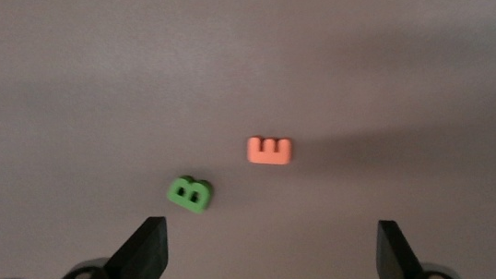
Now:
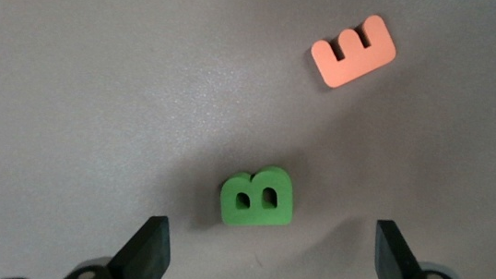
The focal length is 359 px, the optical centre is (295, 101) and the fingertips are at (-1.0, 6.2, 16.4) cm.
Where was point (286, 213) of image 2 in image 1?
[199, 208]
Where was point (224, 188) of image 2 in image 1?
[175, 180]
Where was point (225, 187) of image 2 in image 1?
[176, 180]
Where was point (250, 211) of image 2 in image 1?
[182, 198]
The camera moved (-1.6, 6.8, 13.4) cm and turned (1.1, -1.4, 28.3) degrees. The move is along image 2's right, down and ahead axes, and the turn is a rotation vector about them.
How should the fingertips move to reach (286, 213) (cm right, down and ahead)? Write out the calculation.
Match in image 1: (199, 208)
Lens distortion: small
With the camera's turn undone = (199, 208) rotated by (-1.1, 1.4, -28.3) degrees = (271, 246)
Shift in y = 246 − 213 = 33 px
Pixels from centre = 246 − 101 = 145 px
Depth = (focal length × move down − pixels from centre × move ahead) / shift = (359 × 6.8 − 145 × 13.4) / 33 = (2441.2 − 1943) / 33 = 498.2 / 33 = 15.1 cm
Right of the camera = (x − centre x) × depth / focal length = (286 − 295) × 15.1 / 359 = -0.4 cm
Down from the camera = (y − centre y) × depth / focal length = (213 − 101) × 15.1 / 359 = 4.7 cm
From the fingertips = (right, down, depth) − fingertips = (-0.4, 4.7, 15.1) − (-1.0, 6.2, 16.4) = (0.6, -1.5, -1.3) cm
Is that point where the fingertips would close? maybe
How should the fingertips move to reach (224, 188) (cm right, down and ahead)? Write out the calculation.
Match in image 1: (175, 180)
Lens distortion: small
With the camera's turn undone = (175, 180) rotated by (-1.1, 1.4, -28.3) degrees = (237, 232)
Shift in y = 232 − 188 = 44 px
Pixels from centre = 232 − 101 = 131 px
Depth = (focal length × move down − pixels from centre × move ahead) / shift = (359 × 6.8 − 131 × 13.4) / 44 = (2441.2 − 1755.4) / 44 = 685.8 / 44 = 15.6 cm
Right of the camera = (x − centre x) × depth / focal length = (224 − 295) × 15.6 / 359 = -3.1 cm
Down from the camera = (y − centre y) × depth / focal length = (188 − 101) × 15.6 / 359 = 3.8 cm
From the fingertips = (right, down, depth) − fingertips = (-3.1, 3.8, 15.6) − (-1.0, 6.2, 16.4) = (-2.1, -2.4, -0.8) cm
Is that point where the fingertips would close? no
